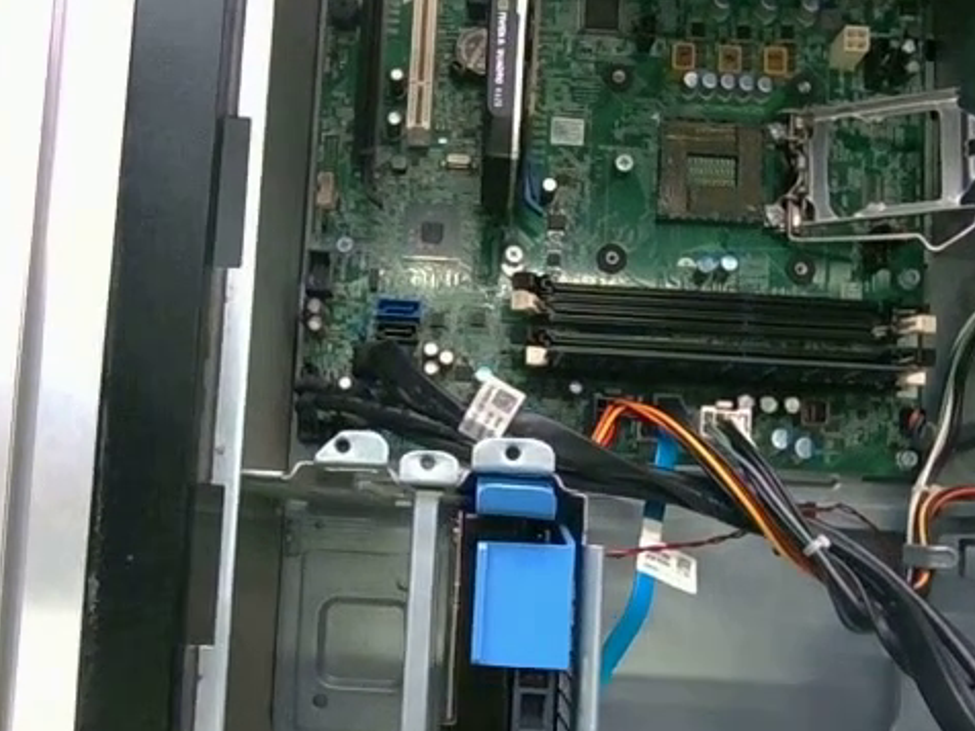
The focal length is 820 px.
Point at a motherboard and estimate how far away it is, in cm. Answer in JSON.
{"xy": [562, 168], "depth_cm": 32.2}
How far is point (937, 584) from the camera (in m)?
0.285
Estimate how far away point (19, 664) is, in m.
0.325
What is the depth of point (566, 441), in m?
0.247
